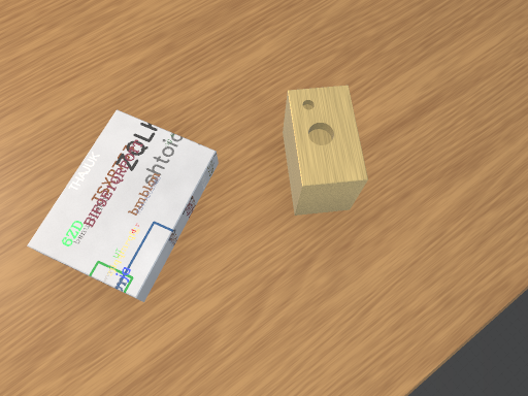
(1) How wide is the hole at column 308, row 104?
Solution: 0.8 cm
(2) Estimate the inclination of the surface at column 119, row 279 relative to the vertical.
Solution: 90 deg
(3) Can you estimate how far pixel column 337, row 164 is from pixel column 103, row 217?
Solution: 17.6 cm
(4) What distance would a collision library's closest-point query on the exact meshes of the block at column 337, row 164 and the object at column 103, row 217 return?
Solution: 5.7 cm
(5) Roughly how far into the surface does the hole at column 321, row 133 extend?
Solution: 0.9 cm
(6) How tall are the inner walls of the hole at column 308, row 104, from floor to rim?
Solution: 0.6 cm
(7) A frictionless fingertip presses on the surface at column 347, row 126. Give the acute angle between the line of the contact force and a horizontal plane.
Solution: 90 deg
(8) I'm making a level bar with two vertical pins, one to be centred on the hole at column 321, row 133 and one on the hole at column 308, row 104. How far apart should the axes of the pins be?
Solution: 2.5 cm
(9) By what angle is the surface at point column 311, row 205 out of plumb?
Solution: 0 deg
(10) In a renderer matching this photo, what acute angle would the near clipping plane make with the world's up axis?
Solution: 69 deg
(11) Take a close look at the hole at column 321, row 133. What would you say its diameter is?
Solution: 1.8 cm
